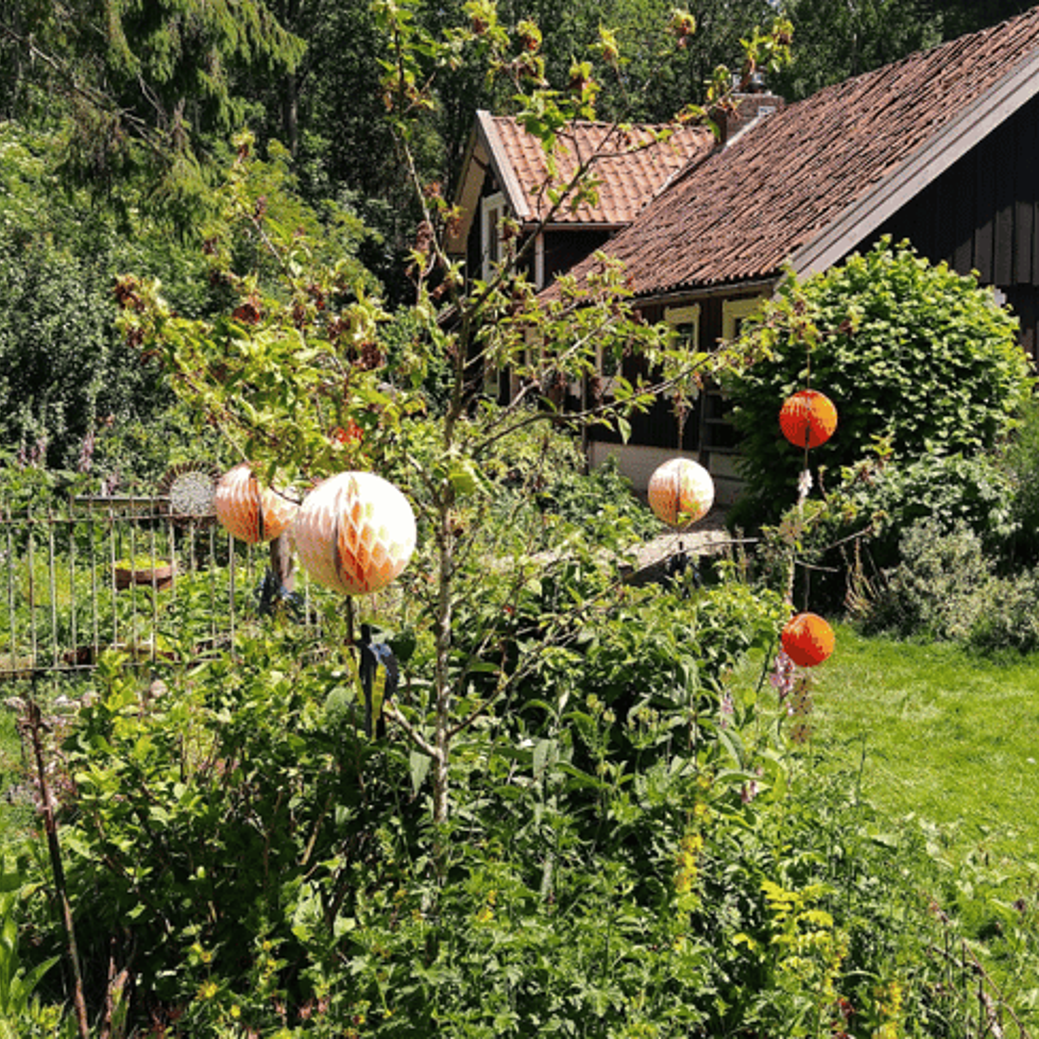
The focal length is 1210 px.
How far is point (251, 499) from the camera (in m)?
3.64
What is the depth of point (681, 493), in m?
3.99
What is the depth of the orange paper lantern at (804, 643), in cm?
382.9
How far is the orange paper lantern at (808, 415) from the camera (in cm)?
502.3
